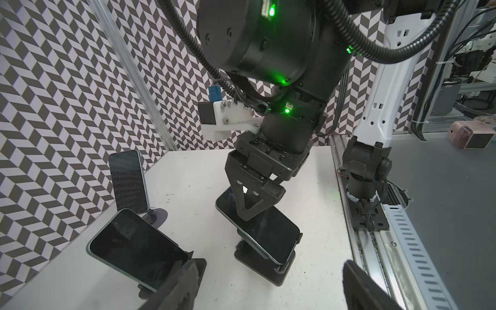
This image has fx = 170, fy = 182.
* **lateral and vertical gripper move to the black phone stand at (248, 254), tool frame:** 32 millimeters to the left, then 221 millimeters down.
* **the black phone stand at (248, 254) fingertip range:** 290 millimeters.
